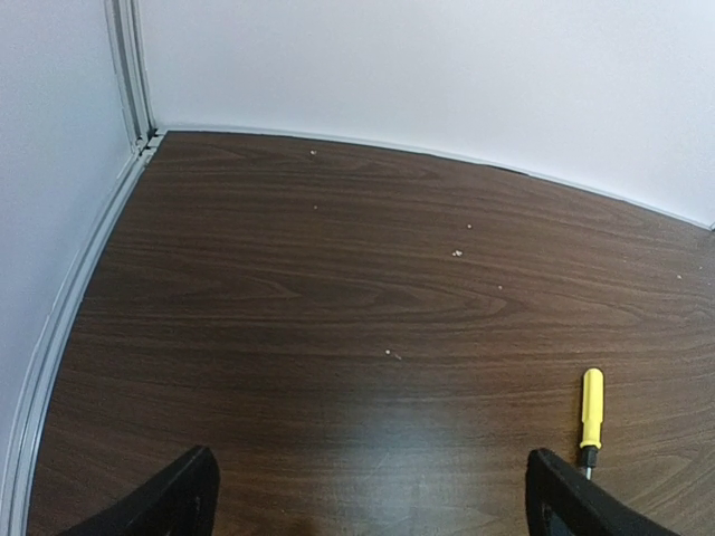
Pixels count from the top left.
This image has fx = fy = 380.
What distance is the spot at pixel (273, 412) from the camera at?
a) 26 centimetres b) 14 centimetres
a) 26 centimetres
What's the distance to the spot at pixel (215, 318) from the camera position?
a) 112 centimetres b) 57 centimetres c) 29 centimetres
c) 29 centimetres
Is the spot at pixel (549, 94) farther from the camera than the spot at pixel (371, 382), or is it the other way around?
a) the spot at pixel (371, 382) b) the spot at pixel (549, 94)
b) the spot at pixel (549, 94)
camera to the spot at pixel (321, 328) distance pls
a) 9 centimetres b) 17 centimetres c) 30 centimetres
c) 30 centimetres
